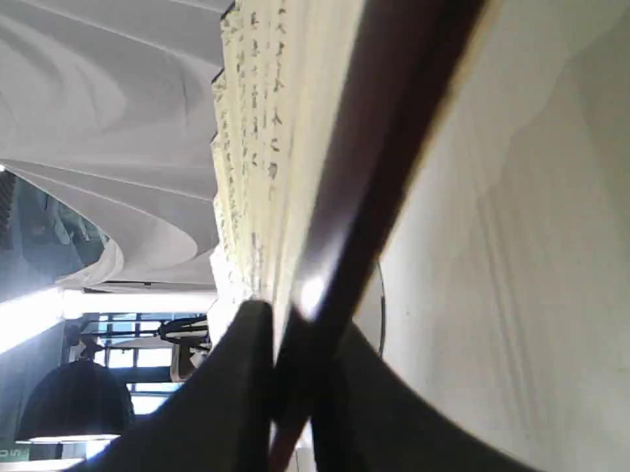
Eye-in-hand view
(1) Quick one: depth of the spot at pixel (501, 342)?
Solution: 36.1 centimeters
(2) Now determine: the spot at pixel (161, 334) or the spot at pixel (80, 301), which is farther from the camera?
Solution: The spot at pixel (161, 334)
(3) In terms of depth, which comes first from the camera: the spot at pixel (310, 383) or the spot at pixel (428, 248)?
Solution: The spot at pixel (310, 383)
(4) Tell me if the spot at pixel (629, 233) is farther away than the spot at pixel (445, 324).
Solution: No
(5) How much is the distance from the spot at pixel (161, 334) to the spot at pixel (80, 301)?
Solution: 245.8 centimeters
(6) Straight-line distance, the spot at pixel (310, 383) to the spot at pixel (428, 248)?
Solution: 39.2 centimeters
